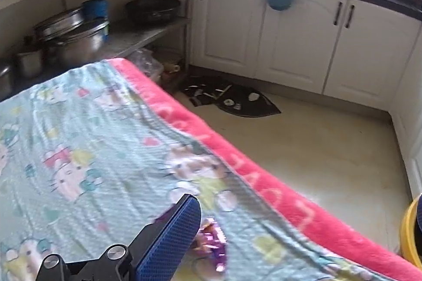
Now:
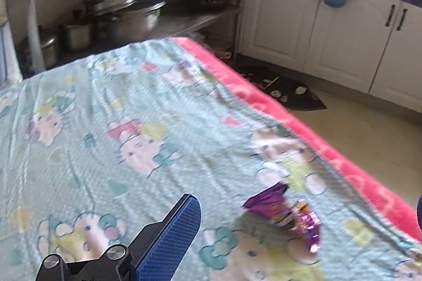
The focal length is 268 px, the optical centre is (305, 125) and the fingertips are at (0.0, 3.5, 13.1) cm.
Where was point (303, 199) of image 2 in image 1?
[212, 217]
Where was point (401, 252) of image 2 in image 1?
[318, 268]
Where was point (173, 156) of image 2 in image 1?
[97, 181]
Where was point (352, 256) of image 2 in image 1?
[263, 275]
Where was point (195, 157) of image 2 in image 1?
[115, 180]
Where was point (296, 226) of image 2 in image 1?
[200, 246]
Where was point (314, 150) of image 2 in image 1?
[227, 166]
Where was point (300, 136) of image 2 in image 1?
[214, 152]
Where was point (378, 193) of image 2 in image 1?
[296, 206]
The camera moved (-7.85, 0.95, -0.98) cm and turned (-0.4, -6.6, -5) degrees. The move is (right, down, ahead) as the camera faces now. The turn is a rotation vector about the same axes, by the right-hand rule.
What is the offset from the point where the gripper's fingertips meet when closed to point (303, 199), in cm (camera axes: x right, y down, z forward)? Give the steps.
Same point in image 1: (212, 217)
Lens distortion: too large to triangulate
Depth ≈ 30.0 cm
Right of the camera ≈ -0.2 cm
Down from the camera ≈ 8.5 cm
Offset = (right, down, depth) - fingertips = (-0.2, 8.5, 30.0) - (0.0, 3.5, 13.1) = (-0.2, 5.0, 16.9) cm
Between the fingers? no
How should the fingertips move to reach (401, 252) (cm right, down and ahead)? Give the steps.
Same point in image 1: (318, 268)
Lens distortion: too large to triangulate
Depth ≈ 26.5 cm
Right of the camera ≈ 10.9 cm
Down from the camera ≈ 14.5 cm
Offset = (right, down, depth) - fingertips = (10.9, 14.5, 26.5) - (0.0, 3.5, 13.1) = (10.9, 11.0, 13.4) cm
Between the fingers? no
